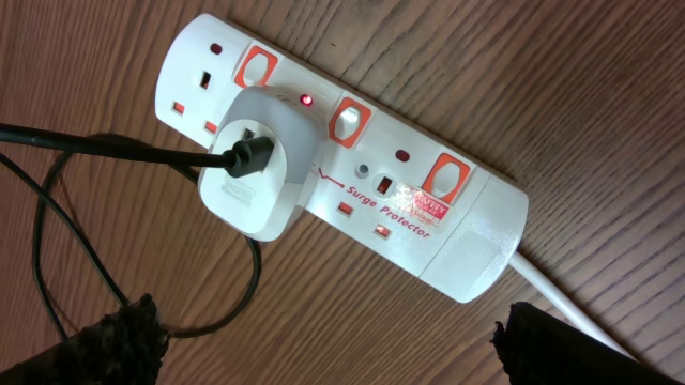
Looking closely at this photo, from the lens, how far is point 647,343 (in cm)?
18.4

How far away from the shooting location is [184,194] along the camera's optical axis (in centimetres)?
23.8

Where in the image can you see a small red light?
[307,102]

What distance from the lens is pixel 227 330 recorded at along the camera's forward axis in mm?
267

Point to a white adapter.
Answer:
[252,176]

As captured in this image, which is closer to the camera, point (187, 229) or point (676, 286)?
point (676, 286)

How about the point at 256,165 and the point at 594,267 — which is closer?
the point at 256,165

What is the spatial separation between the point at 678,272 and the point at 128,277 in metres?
0.357

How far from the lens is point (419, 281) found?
0.209 m

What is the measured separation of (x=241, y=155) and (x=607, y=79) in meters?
0.163

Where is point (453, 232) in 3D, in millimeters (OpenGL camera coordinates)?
(55, -20, -167)

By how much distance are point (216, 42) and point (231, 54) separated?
0.010 m

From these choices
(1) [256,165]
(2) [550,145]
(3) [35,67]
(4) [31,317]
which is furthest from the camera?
(4) [31,317]

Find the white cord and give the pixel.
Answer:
(557, 294)

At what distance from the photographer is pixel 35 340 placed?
0.346m

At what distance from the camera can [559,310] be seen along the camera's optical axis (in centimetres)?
18.9

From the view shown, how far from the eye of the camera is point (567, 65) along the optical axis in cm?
15.7

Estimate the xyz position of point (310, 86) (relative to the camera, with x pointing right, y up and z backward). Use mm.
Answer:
(-14, 52, -171)

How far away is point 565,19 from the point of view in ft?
0.499

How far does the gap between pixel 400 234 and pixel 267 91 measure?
0.307 ft
